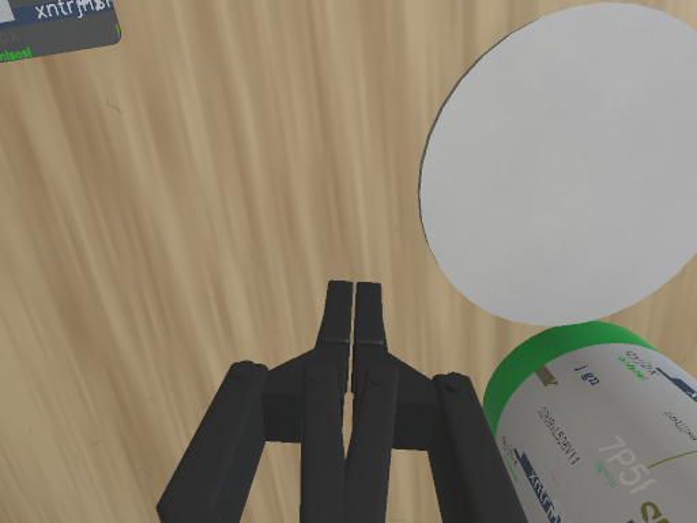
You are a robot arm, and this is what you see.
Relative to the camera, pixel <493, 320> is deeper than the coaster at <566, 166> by 22 mm.
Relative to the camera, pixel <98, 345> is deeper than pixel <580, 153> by 22 mm.
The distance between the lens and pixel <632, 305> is 149 mm.
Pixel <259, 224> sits 135 mm from the camera.
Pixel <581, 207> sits 132 mm from the camera.
